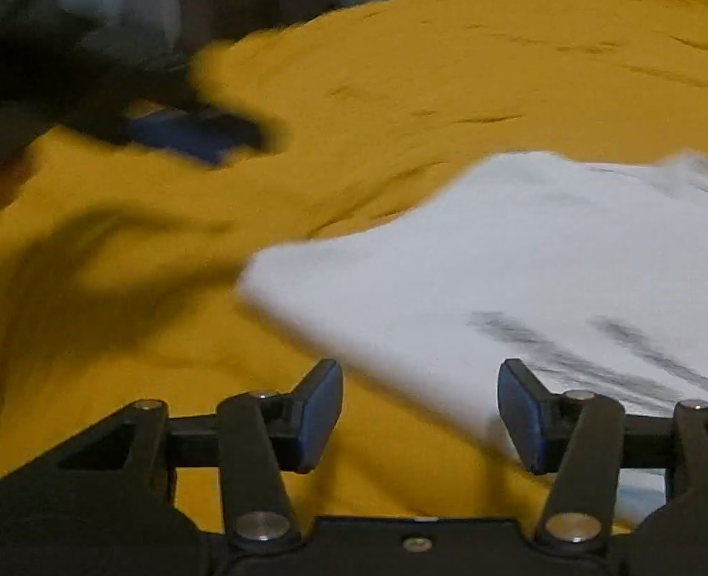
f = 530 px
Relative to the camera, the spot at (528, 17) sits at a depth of 74 cm.
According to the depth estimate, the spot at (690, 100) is 48 cm from the camera.
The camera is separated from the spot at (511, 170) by 34 cm.
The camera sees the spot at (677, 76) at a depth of 54 cm.
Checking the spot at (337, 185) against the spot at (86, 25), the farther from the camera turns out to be the spot at (337, 185).
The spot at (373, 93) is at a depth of 50 cm.
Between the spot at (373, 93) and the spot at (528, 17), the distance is 43 cm.
